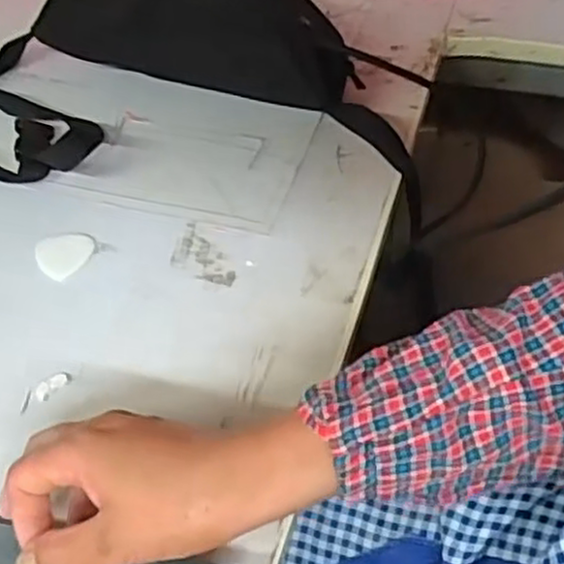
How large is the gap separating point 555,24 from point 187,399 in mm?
465

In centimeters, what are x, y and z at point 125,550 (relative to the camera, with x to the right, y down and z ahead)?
(-6.8, 11.7, 31.2)

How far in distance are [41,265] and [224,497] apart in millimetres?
272

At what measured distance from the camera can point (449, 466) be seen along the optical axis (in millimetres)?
327

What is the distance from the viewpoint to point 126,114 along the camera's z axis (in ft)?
2.02

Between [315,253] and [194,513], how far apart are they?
236 millimetres

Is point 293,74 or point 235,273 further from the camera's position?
point 293,74

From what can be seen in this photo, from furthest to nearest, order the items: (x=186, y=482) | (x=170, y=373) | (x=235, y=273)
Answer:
(x=235, y=273), (x=170, y=373), (x=186, y=482)

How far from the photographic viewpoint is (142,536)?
31.1cm

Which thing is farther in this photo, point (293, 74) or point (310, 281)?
point (293, 74)

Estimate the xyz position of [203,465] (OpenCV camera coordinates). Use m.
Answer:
(-0.034, 0.080, 0.313)

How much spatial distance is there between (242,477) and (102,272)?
0.797ft

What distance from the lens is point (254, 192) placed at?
54.4cm

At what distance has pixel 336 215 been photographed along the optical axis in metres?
0.53

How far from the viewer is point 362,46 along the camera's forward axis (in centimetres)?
65.2

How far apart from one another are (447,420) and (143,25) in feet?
1.37

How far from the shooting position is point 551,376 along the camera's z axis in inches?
12.64

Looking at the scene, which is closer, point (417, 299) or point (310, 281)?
point (310, 281)

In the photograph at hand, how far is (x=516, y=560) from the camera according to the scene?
0.39m

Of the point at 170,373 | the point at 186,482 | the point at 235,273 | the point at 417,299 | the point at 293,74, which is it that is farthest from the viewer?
the point at 417,299

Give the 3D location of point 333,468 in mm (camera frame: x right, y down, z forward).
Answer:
(23, 82, 318)

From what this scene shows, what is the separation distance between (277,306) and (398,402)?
167 mm

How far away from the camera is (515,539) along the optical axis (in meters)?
0.39
